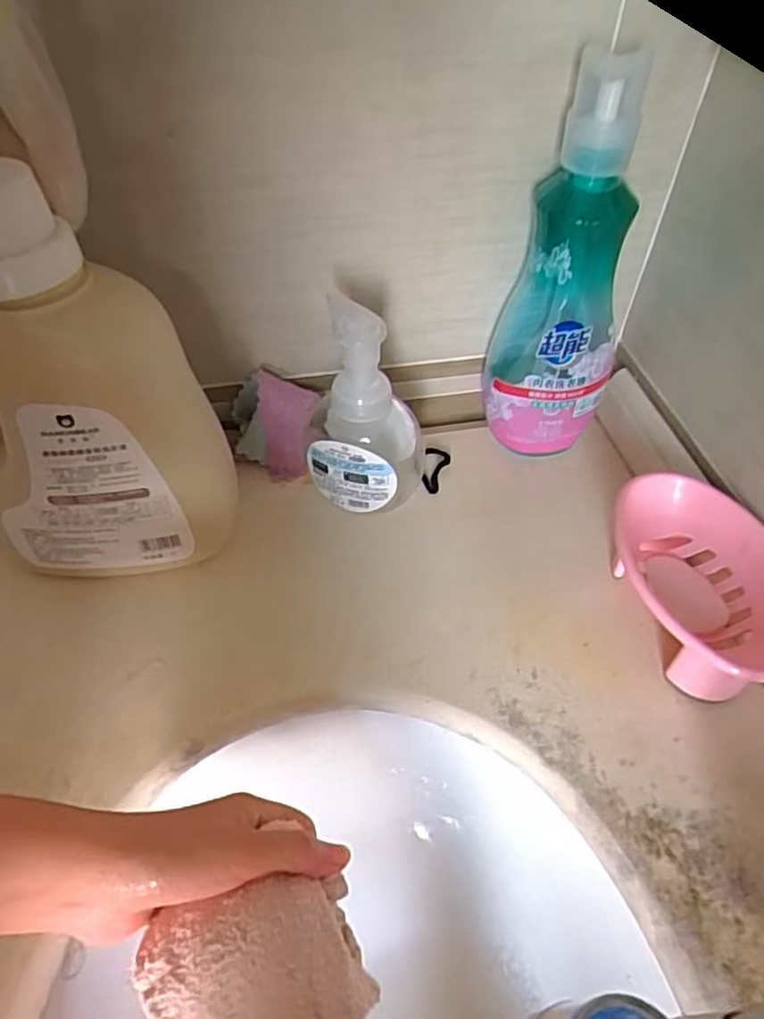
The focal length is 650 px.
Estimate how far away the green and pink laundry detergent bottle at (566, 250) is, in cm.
48.2
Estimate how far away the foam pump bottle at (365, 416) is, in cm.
48.3
